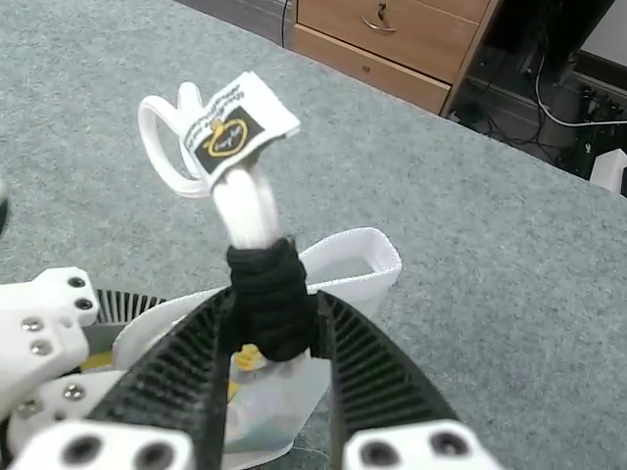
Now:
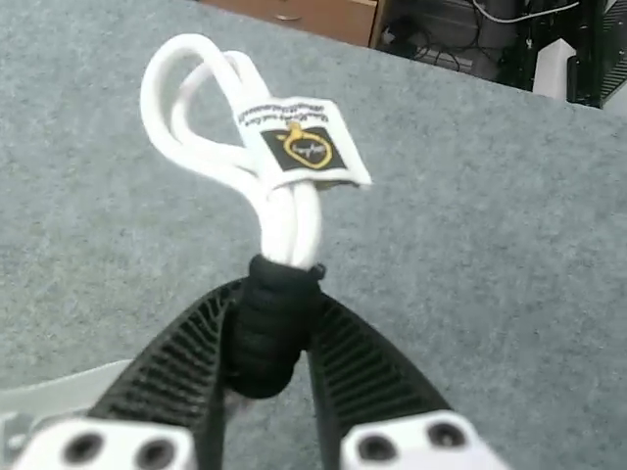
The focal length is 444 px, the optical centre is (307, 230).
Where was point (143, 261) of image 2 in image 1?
hidden
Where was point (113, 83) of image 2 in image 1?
hidden
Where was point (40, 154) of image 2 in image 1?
hidden
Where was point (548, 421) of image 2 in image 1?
out of view
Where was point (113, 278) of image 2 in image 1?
hidden
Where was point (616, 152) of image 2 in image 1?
out of view
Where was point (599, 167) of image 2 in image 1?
out of view
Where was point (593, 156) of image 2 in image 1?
out of view
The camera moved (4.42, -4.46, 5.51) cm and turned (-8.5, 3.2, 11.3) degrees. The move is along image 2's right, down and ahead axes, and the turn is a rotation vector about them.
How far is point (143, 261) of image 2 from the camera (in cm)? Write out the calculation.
Match in image 1: hidden, so can't triangulate
Depth ≈ 34.7 cm
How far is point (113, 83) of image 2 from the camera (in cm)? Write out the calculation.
Match in image 1: hidden, so can't triangulate
Depth ≈ 39.6 cm
